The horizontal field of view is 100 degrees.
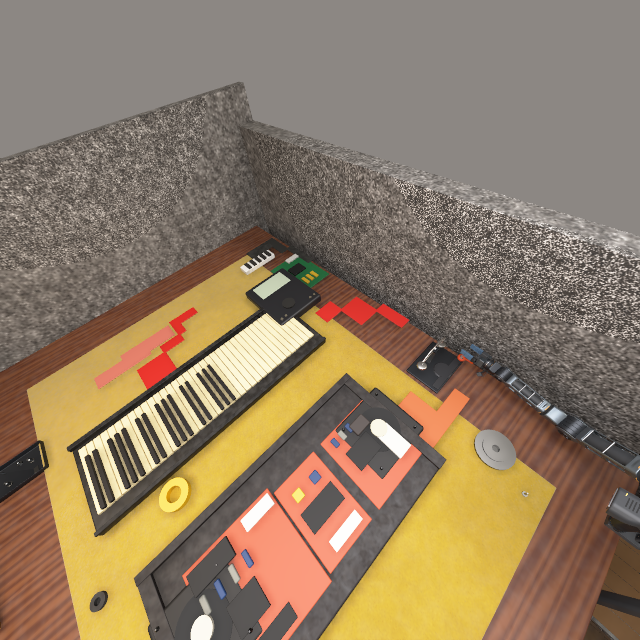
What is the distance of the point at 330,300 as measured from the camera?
212.0cm

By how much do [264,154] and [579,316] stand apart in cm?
238.0

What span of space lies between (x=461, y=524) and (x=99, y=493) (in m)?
1.776

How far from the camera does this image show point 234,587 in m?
1.123

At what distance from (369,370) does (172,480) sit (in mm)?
1252

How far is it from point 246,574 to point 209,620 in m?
0.180

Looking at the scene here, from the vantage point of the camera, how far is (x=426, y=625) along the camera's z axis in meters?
1.041

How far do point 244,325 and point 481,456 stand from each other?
164.2cm

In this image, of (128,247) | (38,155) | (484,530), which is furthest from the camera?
(128,247)

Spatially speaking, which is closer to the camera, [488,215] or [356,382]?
[488,215]

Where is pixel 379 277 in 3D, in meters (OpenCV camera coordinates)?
(0.469, -0.335, 2.101)

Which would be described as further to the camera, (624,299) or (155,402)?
(155,402)

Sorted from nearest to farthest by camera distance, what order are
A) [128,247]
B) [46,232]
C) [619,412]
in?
[619,412] → [46,232] → [128,247]

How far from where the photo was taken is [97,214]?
1.941 m

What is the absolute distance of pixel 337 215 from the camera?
2.024 meters

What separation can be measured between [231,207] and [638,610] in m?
3.483

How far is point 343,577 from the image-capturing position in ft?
3.681

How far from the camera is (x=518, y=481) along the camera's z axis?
128.9cm

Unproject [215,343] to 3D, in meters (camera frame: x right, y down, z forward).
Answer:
(-0.733, 0.165, 1.871)

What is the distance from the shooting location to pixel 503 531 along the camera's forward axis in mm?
1185

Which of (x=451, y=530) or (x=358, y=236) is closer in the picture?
(x=451, y=530)

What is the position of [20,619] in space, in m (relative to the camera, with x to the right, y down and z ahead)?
(-1.316, 1.316, 1.172)

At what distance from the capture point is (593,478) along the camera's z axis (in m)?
1.276
